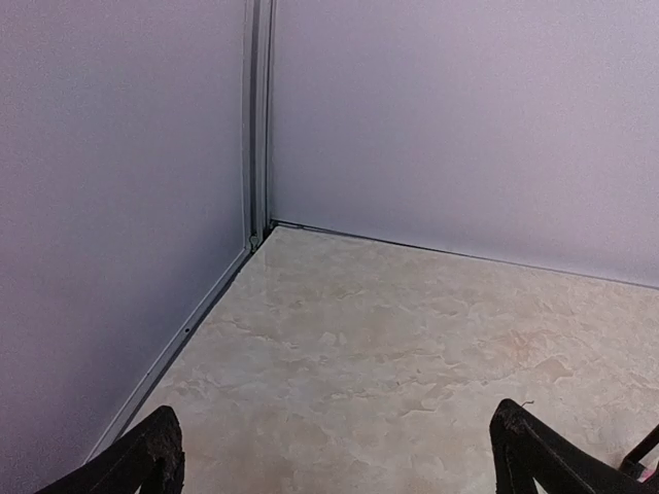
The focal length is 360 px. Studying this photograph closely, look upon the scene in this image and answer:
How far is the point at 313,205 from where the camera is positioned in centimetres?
51.1

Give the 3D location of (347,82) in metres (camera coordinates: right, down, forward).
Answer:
(0.021, -0.205, 0.420)

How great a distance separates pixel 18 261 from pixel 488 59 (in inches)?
19.18

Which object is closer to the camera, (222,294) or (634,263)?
(222,294)

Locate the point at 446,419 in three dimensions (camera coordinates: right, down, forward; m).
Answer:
(0.086, 0.127, 0.240)

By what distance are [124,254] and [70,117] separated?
11.8 centimetres

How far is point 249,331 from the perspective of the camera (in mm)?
313

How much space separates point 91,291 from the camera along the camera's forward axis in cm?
22.3

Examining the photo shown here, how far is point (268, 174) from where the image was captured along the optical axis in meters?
0.489

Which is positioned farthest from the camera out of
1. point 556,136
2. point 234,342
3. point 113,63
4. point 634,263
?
point 634,263

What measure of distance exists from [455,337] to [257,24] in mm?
418

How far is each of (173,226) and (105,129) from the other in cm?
12.9

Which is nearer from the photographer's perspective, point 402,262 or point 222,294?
point 222,294

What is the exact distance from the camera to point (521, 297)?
37.9cm

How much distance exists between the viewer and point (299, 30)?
15.68 inches

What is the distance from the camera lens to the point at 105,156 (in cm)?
21.9

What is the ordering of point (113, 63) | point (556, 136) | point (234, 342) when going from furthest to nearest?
point (556, 136), point (234, 342), point (113, 63)

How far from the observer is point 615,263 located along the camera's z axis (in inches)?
17.50

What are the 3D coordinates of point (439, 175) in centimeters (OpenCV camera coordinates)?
(14.1, -9.4, 45.2)

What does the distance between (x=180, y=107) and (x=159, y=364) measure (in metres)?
0.238

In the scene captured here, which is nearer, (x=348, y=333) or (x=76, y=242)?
(x=76, y=242)

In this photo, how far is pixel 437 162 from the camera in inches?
17.50

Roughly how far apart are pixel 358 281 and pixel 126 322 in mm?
240
